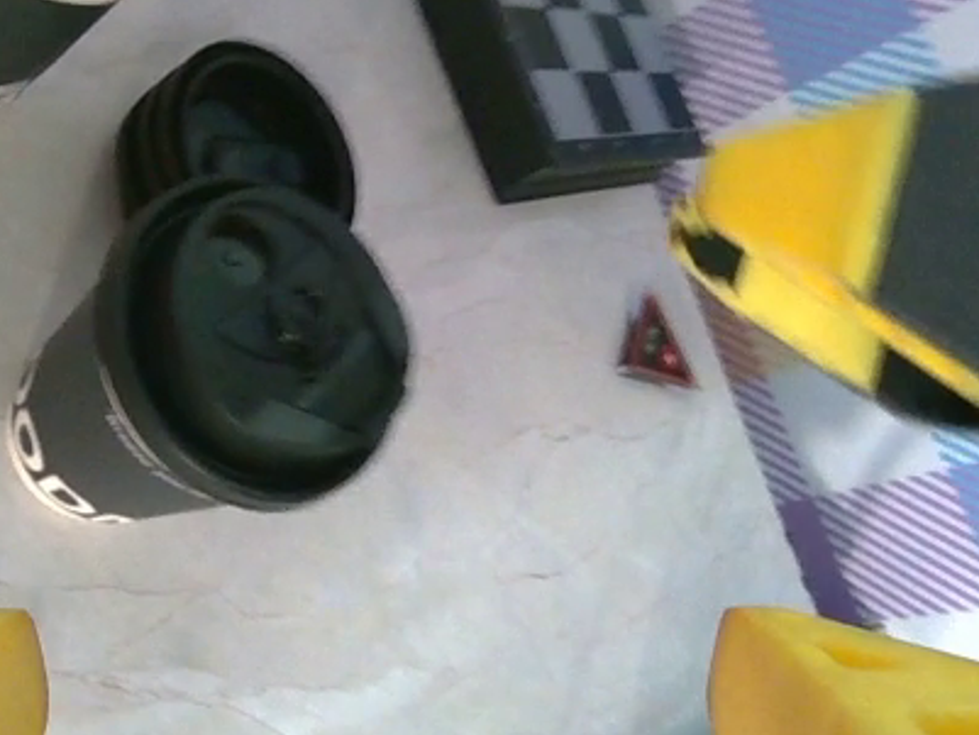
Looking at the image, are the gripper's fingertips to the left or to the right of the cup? right
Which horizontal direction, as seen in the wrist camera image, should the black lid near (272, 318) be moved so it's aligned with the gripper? right
